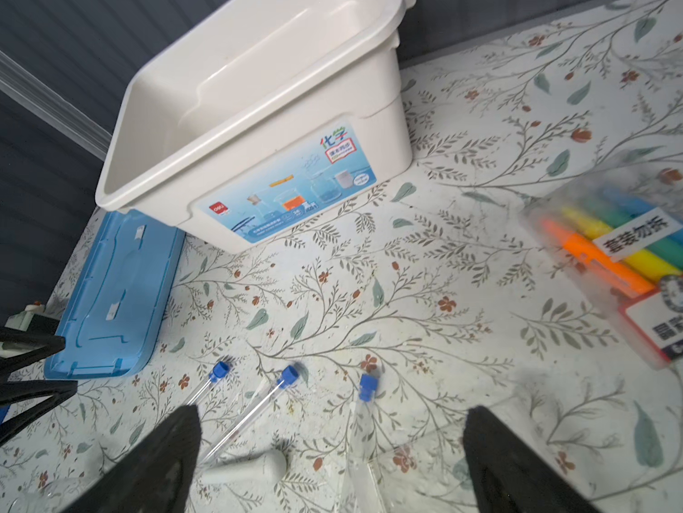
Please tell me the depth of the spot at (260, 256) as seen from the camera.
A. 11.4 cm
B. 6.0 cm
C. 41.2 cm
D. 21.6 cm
C
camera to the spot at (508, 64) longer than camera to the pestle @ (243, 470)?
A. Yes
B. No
A
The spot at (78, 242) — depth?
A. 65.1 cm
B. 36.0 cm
A
